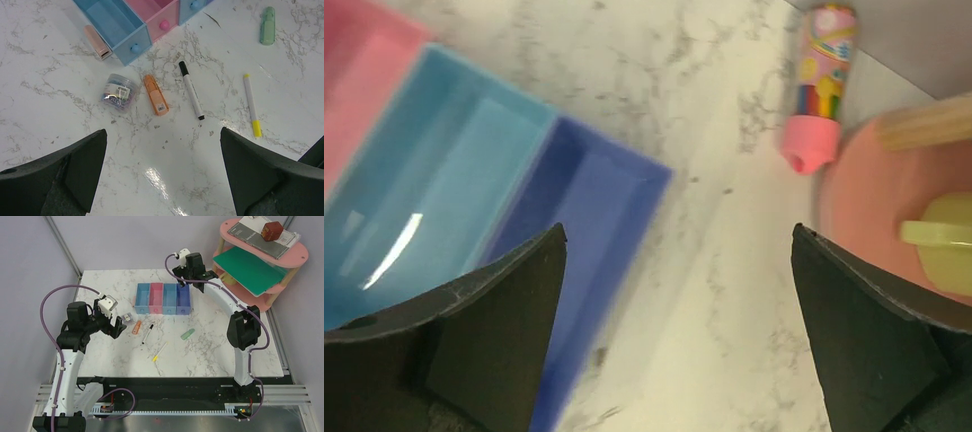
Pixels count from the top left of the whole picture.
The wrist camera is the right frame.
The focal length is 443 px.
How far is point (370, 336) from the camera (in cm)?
6.3
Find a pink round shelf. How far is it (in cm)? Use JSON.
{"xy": [887, 188], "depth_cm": 35.3}
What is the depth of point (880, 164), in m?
0.353
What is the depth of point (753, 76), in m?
0.360
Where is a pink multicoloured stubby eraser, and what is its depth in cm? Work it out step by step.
Position in the image: (820, 85)
Opposite edges: (803, 174), (836, 3)
Span in pixels = √((836 - 803)² + (174 - 3)²) = 174 px
Physical span ≈ 13.3 cm
Depth = focal length × physical span / span in pixels = 443 × 13.3 / 174 = 33.9 cm
